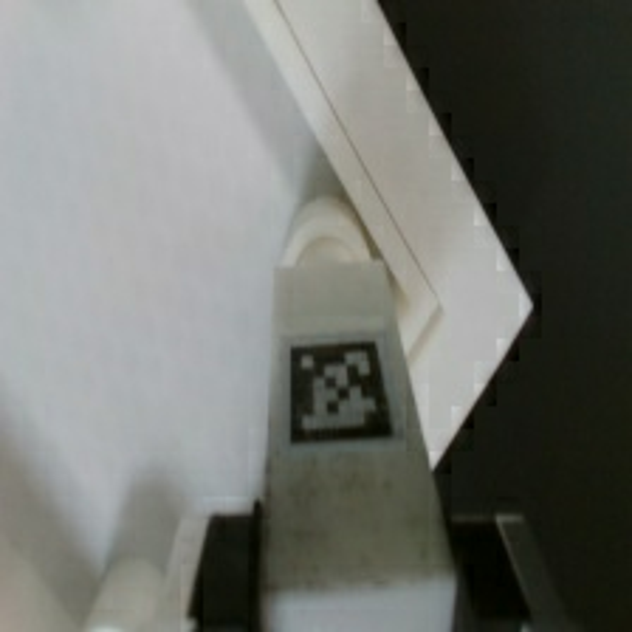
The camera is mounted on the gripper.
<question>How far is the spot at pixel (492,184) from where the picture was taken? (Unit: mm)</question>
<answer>164 mm.</answer>
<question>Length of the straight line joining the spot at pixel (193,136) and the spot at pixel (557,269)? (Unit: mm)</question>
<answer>138 mm.</answer>
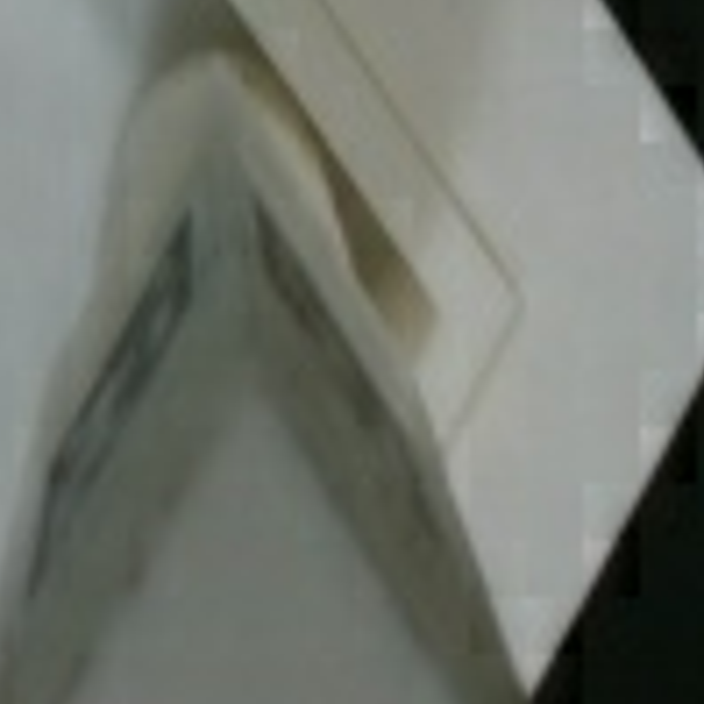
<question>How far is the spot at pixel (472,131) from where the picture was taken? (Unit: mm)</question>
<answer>136 mm.</answer>
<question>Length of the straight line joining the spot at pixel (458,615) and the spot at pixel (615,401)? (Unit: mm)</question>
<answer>64 mm.</answer>
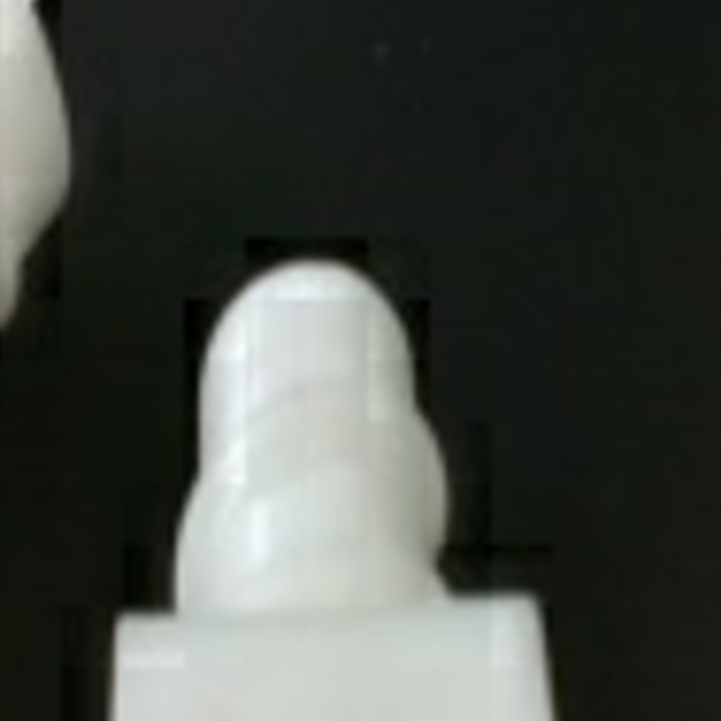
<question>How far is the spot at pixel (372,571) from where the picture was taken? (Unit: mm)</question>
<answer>84 mm.</answer>
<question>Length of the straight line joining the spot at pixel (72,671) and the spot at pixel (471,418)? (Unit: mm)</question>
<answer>47 mm.</answer>
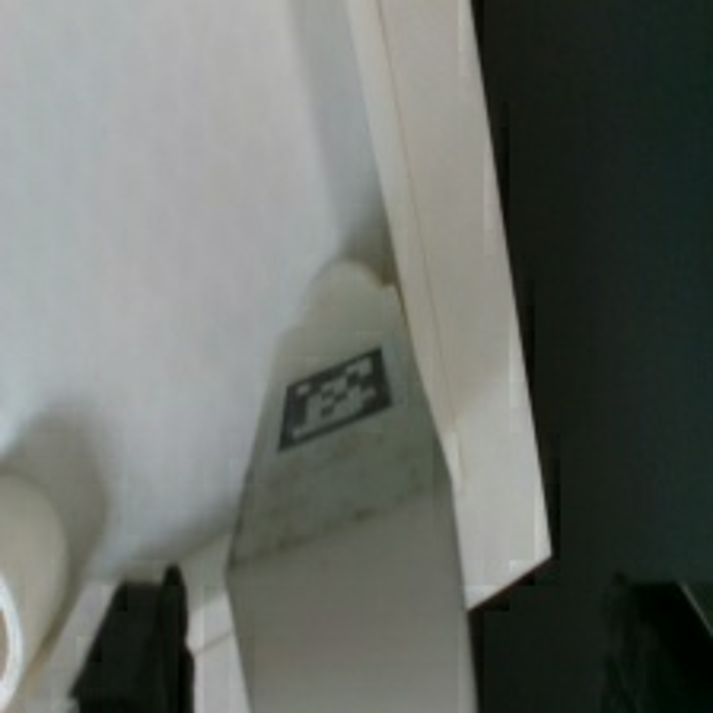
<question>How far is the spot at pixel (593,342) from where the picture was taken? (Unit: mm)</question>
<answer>165 mm.</answer>
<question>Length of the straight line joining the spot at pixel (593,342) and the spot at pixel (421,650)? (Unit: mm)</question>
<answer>119 mm.</answer>
